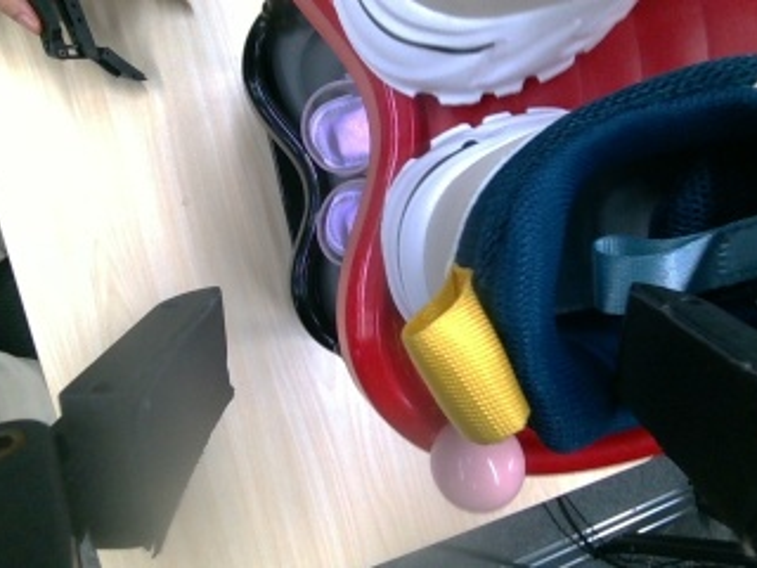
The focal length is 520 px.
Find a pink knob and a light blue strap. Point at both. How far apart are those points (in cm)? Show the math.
Pink knob: at (479, 467), depth: about 16.0 cm
Light blue strap: at (703, 254), depth: about 12.4 cm
Gap across the image: about 8.0 cm
Depth gap = 16.0 - 12.4 = 3.6 cm
Distance = sqrt(gap across the image^2 + depth gap^2) = sqrt(8.0^2 + 3.6^2) = 8.8 cm
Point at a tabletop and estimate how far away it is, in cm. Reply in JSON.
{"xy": [195, 214], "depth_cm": 46.6}
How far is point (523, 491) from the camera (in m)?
0.554
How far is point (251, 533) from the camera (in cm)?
49.2
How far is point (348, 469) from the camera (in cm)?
51.1
